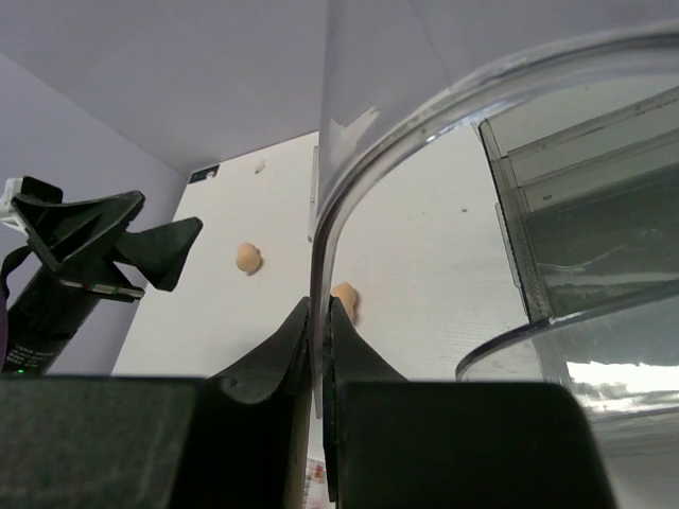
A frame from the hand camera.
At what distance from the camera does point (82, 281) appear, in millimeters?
Roughly 329 millimeters from the viewpoint.
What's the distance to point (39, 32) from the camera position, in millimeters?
Somewhere near 701 millimeters.
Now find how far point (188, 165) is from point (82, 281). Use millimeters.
Best guess: 742 millimeters.
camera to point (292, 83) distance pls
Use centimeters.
About 69.3 centimeters.
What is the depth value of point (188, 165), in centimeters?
100.9 centimeters from the camera.
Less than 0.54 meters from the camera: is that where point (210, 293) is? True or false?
False.
